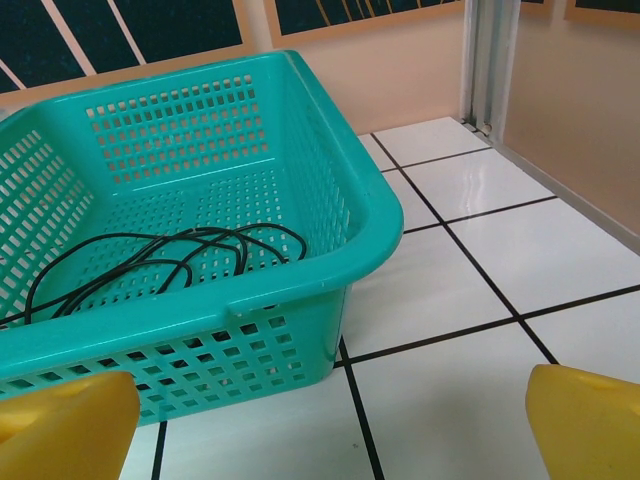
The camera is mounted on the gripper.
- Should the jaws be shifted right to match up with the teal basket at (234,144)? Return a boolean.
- False
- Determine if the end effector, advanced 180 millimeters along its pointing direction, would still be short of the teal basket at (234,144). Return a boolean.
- True
